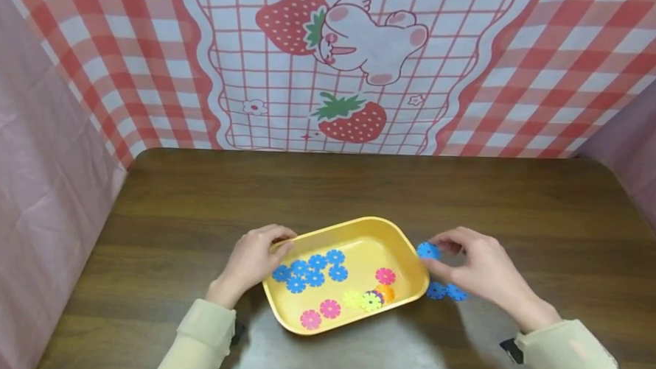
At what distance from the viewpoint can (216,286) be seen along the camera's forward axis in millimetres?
480

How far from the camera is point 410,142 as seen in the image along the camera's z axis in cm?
77.4

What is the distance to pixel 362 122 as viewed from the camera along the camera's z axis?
0.712 metres

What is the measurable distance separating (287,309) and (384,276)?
0.575 ft

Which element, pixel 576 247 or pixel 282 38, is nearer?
pixel 282 38

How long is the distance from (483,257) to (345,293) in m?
0.223

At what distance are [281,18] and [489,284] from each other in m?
0.480

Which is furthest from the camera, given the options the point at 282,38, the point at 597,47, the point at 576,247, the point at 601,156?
the point at 601,156

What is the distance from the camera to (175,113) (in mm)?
692

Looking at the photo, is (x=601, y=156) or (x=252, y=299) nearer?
(x=252, y=299)

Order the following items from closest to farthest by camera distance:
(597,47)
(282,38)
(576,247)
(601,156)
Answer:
1. (282,38)
2. (597,47)
3. (576,247)
4. (601,156)

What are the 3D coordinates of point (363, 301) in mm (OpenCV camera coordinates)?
(55, 208, 587)

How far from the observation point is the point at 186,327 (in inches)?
17.00

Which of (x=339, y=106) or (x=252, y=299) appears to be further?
(x=339, y=106)

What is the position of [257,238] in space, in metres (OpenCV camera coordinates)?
(-0.105, 0.089, 0.520)

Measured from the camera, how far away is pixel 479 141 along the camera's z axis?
0.786 metres

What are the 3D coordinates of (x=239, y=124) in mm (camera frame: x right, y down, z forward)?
(-183, -138, 722)

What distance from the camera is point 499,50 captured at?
602 mm

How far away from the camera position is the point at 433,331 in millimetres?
574

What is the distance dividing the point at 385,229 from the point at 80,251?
1.754 feet

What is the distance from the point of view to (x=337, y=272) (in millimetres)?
615

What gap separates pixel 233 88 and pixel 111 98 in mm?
242

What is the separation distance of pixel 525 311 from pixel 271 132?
0.531 metres
